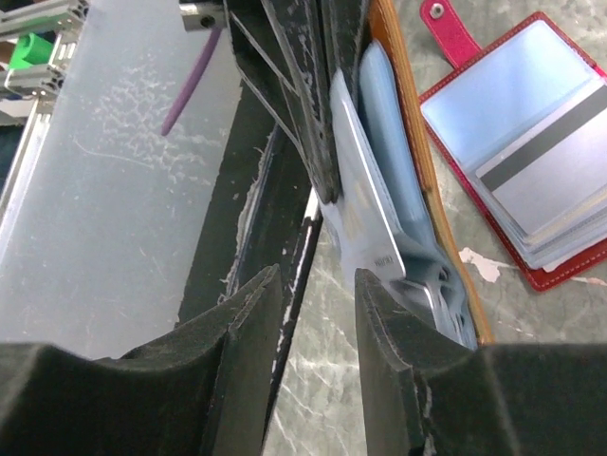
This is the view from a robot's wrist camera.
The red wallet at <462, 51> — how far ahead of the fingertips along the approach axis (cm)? 20.3
